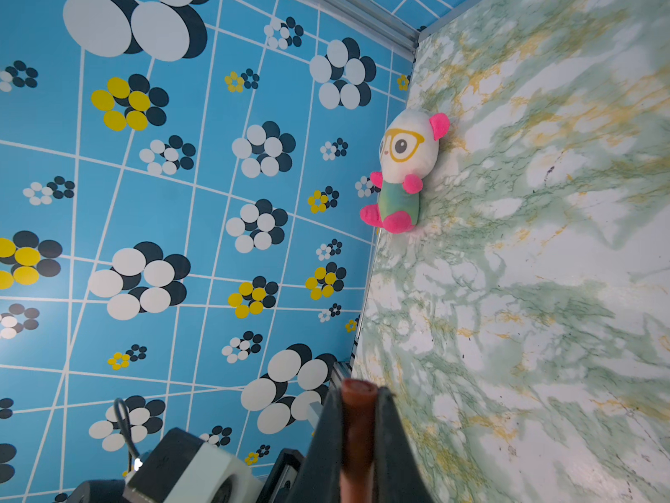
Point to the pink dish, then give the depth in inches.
not in frame
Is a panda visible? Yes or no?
yes
